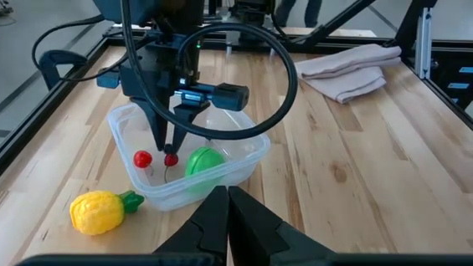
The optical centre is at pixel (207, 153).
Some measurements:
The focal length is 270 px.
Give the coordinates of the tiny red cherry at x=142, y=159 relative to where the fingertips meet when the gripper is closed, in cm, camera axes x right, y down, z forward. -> [-9.6, -1.1, 25.3]
